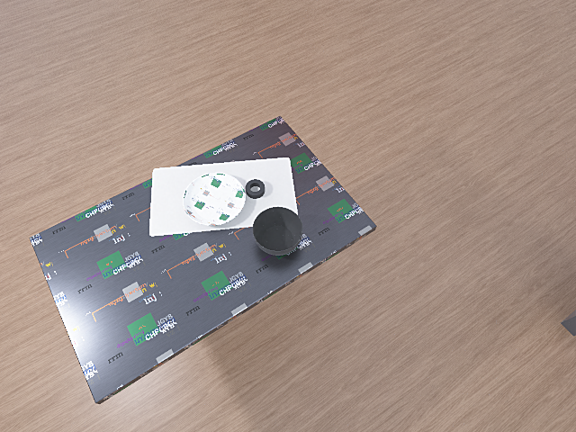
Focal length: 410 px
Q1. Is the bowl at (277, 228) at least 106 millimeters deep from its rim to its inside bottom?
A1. no

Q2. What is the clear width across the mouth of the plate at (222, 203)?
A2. 174 millimeters

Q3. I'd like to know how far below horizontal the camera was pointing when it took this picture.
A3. 60°

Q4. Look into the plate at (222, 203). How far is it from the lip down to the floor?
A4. 22 millimeters

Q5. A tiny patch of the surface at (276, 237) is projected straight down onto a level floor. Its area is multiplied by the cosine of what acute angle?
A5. 0°

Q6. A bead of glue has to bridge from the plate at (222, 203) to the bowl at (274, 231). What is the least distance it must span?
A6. 68 millimeters

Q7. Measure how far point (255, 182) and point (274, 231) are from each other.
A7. 167 millimeters

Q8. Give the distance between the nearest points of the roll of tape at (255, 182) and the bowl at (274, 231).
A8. 85 millimeters

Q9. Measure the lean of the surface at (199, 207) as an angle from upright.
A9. 88°

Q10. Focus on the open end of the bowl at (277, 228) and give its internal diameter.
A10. 131 millimeters

